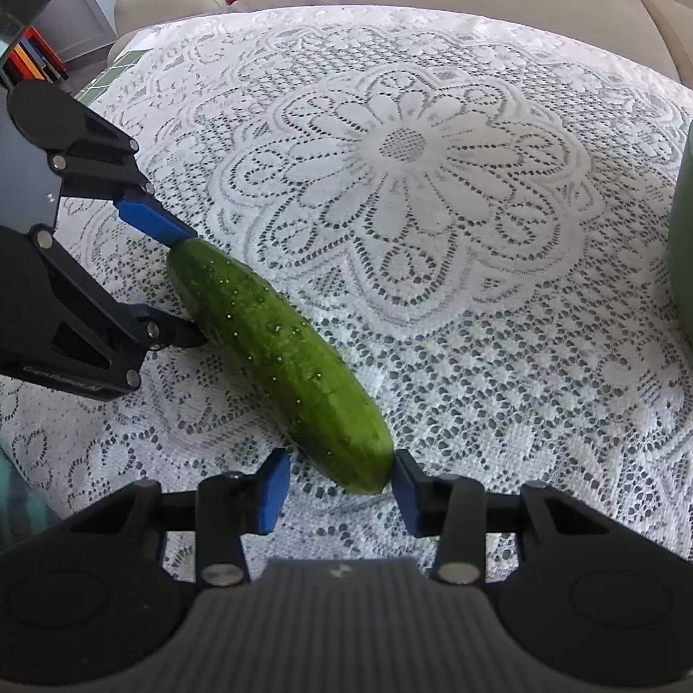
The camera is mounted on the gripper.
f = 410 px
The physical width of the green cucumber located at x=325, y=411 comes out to 3 centimetres.
